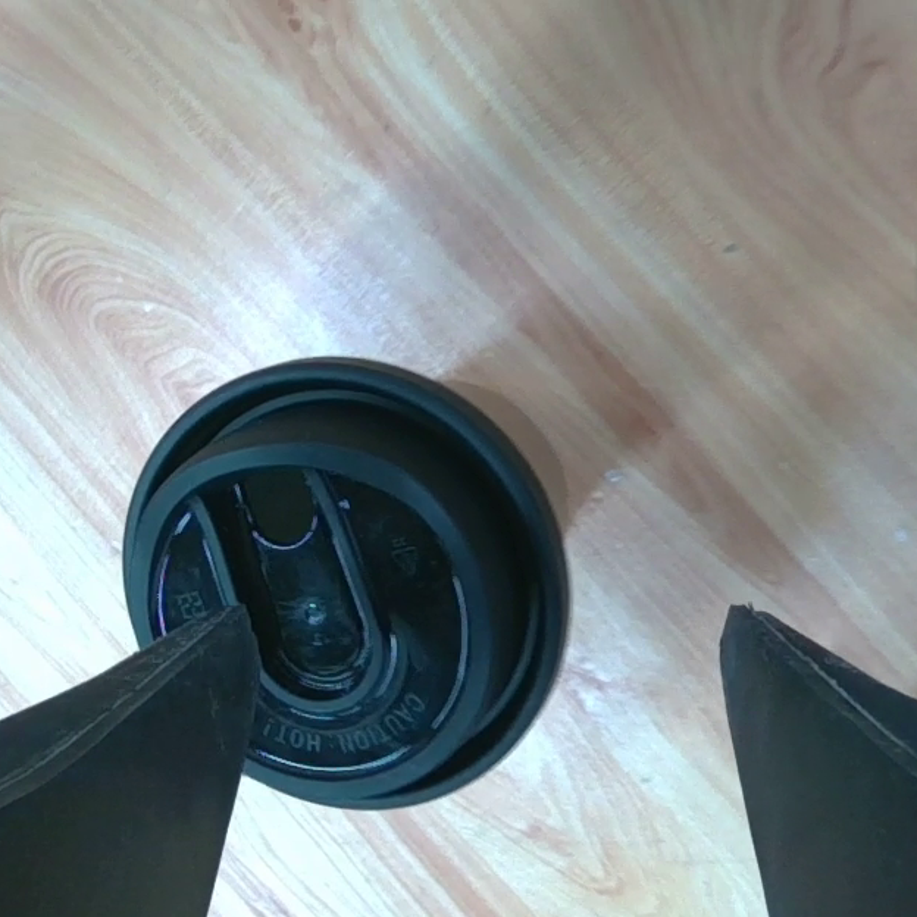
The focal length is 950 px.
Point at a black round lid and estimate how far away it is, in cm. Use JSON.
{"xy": [341, 510], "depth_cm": 16.1}
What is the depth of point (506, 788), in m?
0.29
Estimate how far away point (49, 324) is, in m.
0.28
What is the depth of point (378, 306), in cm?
25.9
